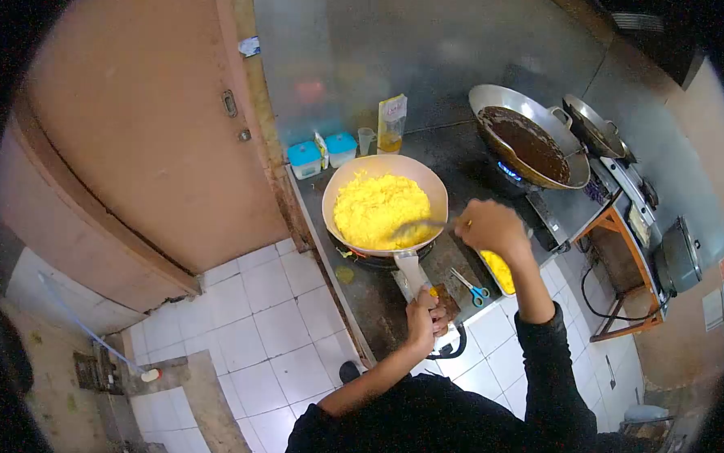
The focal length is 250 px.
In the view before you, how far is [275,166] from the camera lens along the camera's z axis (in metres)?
0.887

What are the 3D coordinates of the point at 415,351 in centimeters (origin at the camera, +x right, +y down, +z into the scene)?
(8.6, 20.2, 36.3)

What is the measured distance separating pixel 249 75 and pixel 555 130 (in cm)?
117.5

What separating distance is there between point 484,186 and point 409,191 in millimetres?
430

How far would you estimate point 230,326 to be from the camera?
1.309 meters

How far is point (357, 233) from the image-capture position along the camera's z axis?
1.908ft

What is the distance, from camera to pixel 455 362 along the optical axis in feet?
4.253

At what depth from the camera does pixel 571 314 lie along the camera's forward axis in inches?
52.40

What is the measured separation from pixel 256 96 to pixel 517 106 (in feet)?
3.165

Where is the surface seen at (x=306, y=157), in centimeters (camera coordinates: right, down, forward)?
(-18.9, -23.3, 80.9)

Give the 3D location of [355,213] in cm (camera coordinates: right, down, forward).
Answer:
(-1.5, -3.1, 59.4)

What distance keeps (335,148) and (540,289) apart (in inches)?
30.30

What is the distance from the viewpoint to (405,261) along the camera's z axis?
19.50 inches

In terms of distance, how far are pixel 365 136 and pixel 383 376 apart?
2.481ft

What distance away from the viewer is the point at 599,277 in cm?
145.7

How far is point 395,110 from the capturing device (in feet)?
2.572

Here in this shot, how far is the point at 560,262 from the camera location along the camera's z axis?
1.539 m

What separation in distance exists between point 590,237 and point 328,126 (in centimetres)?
263.9
